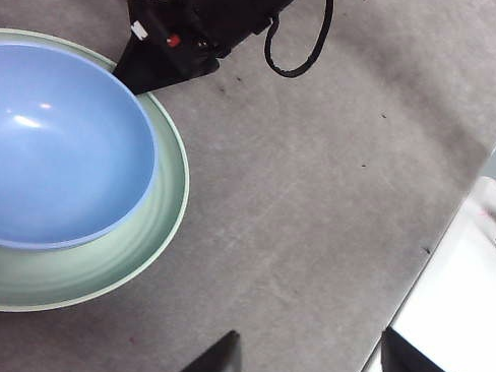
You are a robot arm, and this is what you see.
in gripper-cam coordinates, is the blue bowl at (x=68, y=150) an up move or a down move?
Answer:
up
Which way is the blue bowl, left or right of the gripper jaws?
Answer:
left
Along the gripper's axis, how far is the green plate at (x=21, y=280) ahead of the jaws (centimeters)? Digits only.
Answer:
14.3
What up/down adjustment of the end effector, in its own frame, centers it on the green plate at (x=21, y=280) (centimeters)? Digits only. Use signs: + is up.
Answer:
-5.2
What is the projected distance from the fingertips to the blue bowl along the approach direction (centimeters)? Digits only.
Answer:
22.3
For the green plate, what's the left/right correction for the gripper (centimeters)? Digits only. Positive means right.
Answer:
-17.3
